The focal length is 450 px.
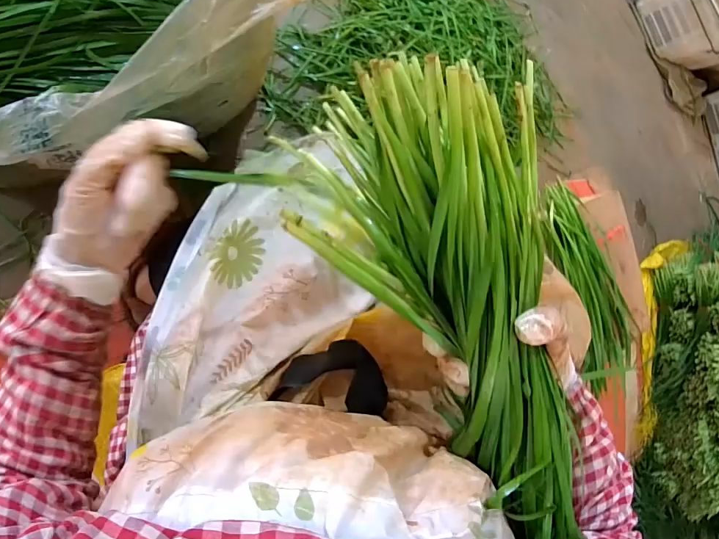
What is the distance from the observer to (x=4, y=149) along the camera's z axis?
0.316m

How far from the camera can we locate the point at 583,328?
0.425 metres

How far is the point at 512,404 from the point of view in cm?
27.2

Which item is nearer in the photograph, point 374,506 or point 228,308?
point 374,506

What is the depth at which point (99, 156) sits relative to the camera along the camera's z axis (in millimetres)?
254

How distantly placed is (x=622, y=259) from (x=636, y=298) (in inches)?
3.24

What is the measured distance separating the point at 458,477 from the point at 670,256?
134.7cm

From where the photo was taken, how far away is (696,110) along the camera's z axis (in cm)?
132.8

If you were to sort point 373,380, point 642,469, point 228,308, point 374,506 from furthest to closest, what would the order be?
point 642,469 > point 228,308 > point 373,380 > point 374,506

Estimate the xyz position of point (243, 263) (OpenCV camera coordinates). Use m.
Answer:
(-0.113, -0.006, 0.434)

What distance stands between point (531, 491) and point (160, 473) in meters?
0.245

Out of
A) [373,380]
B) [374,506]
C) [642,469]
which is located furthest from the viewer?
[642,469]

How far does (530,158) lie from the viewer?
27.2 centimetres

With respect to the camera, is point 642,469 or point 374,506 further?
point 642,469

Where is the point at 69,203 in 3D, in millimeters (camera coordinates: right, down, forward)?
(-189, -49, 252)

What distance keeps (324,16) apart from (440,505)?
88.9cm

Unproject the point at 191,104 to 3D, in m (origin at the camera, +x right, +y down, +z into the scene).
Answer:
(-0.188, -0.195, 0.469)

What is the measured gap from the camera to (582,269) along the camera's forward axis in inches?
24.73

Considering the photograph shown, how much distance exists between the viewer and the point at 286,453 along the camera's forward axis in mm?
226

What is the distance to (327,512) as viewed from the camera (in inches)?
7.74

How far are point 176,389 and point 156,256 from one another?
33.5 centimetres

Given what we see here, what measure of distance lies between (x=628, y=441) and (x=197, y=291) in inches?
50.09
